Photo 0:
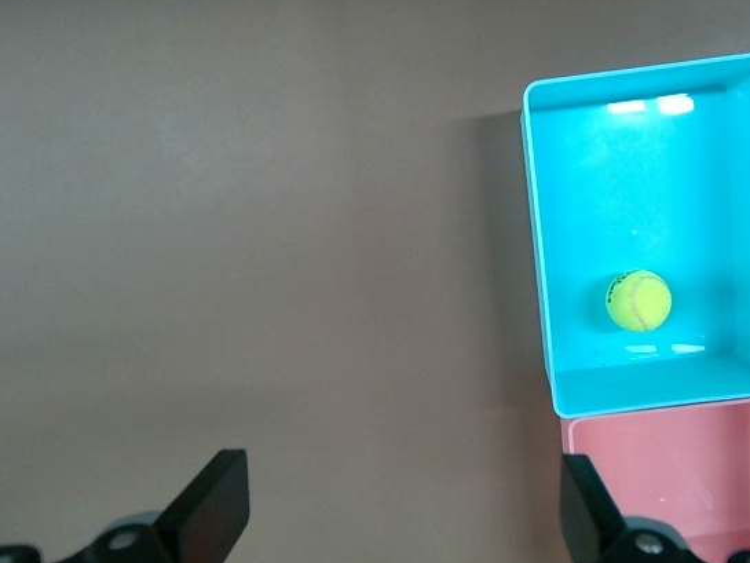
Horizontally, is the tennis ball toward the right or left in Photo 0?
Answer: Right
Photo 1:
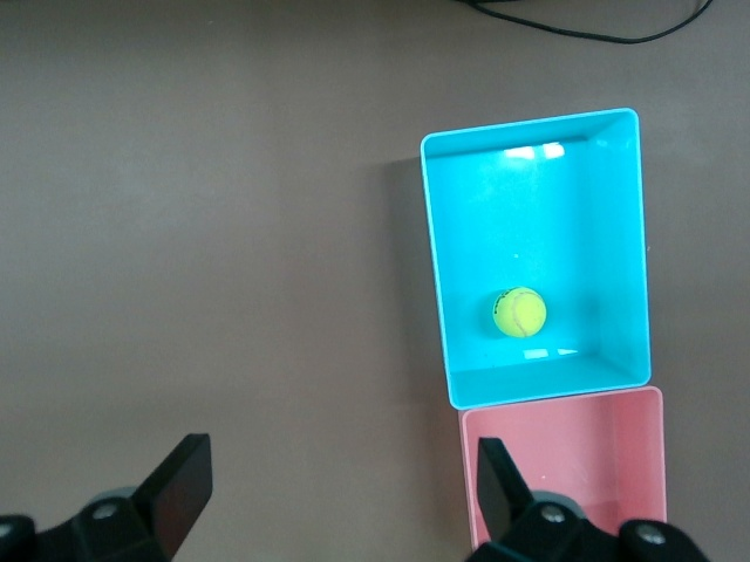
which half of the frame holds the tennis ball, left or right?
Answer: Right
